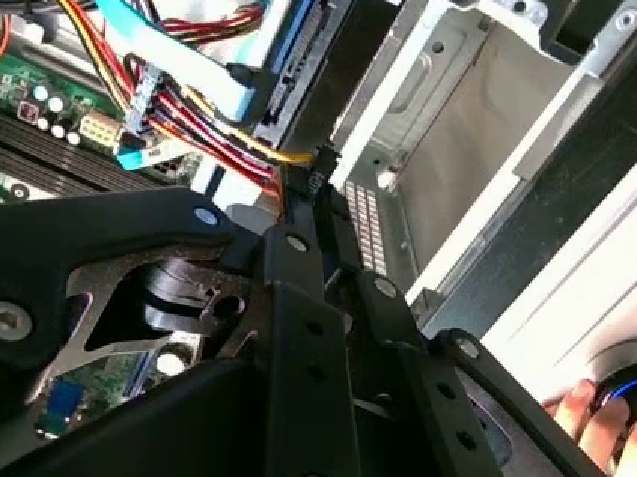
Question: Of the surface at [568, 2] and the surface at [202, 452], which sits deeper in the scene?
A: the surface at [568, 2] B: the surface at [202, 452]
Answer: A: the surface at [568, 2]

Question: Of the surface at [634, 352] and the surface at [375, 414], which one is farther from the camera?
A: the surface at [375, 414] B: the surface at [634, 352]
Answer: B: the surface at [634, 352]

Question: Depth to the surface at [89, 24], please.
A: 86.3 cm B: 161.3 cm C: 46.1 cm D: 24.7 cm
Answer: D: 24.7 cm

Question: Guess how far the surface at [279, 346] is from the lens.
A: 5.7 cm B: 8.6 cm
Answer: B: 8.6 cm

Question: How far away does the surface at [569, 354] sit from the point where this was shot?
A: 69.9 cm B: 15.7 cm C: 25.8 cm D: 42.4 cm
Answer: D: 42.4 cm

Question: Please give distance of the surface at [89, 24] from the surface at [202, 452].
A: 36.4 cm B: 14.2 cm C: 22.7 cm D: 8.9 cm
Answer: C: 22.7 cm

